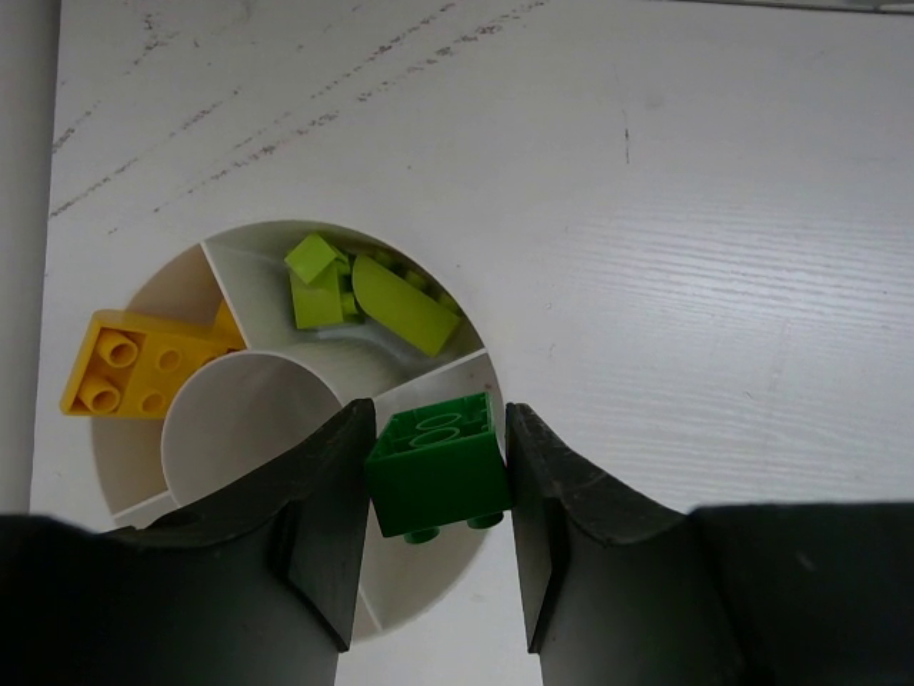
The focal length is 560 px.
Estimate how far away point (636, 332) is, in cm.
26.7
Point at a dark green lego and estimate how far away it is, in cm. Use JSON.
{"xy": [436, 472], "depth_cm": 12.0}
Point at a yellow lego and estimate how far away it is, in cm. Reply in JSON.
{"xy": [134, 360], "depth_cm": 17.9}
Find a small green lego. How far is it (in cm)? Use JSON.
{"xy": [312, 256], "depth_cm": 20.2}
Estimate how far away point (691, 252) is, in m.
0.263
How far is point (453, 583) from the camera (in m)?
0.187
